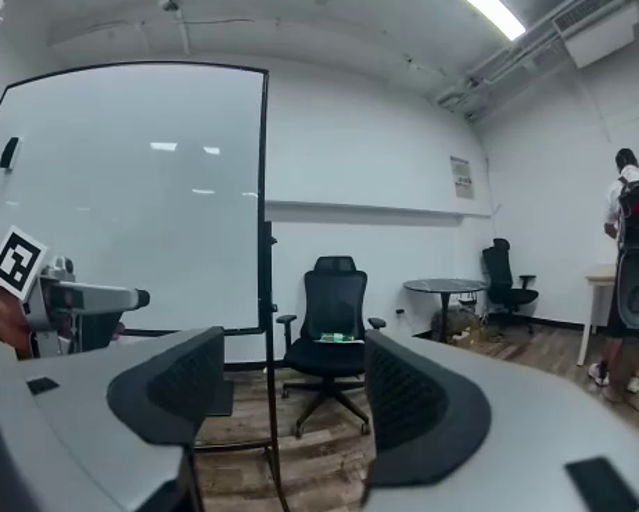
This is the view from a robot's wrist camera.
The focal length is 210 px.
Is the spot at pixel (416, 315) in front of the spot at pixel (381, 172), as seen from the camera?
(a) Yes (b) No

b

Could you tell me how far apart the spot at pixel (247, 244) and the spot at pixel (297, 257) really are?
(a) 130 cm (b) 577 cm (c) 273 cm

a

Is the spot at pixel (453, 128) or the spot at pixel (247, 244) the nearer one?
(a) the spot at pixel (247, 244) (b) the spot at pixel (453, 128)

a

